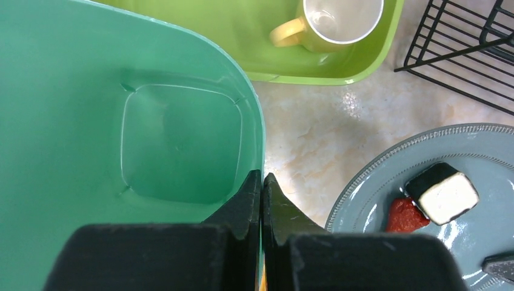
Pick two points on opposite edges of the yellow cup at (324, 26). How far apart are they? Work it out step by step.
Physical size ≈ 9.7 cm
Edges: (279, 26), (376, 26)
Apparent size = 376 − 279 = 97 px
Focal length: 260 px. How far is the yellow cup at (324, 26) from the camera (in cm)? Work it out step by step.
Depth = focal length × physical size ÷ apparent size = 260 × 9.7 ÷ 97 = 26.0 cm
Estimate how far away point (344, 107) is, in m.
0.379
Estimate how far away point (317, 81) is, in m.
0.293
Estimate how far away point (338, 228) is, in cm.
22.9
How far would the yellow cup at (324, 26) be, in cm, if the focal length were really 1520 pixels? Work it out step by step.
Depth = focal length × physical size ÷ apparent size = 1520 × 9.7 ÷ 97 = 152.0 cm
